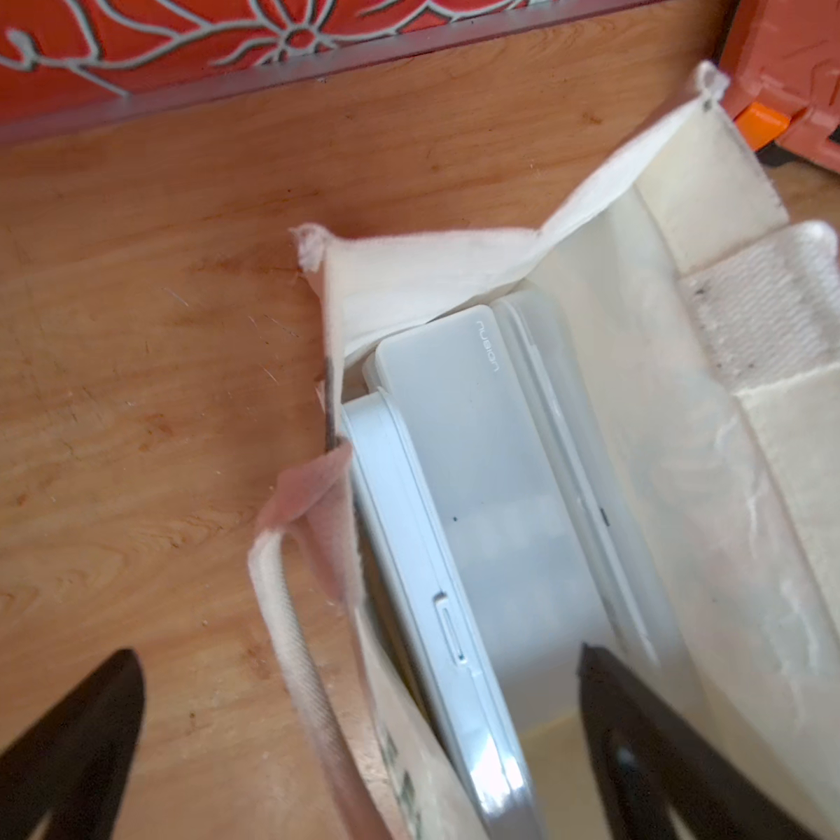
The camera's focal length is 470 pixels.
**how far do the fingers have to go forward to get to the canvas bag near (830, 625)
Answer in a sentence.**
The canvas bag near (830, 625) lies ahead of the gripper tips, along the gripper axis, by 0.043 m.

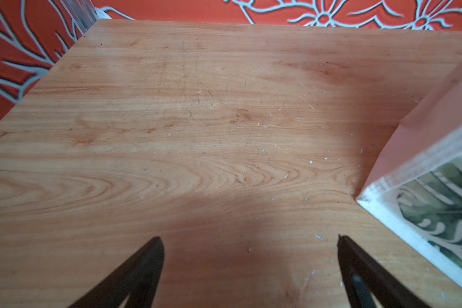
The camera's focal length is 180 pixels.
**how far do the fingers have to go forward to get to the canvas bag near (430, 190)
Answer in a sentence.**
The canvas bag near (430, 190) lies ahead of the gripper tips, along the gripper axis, by 0.036 m.

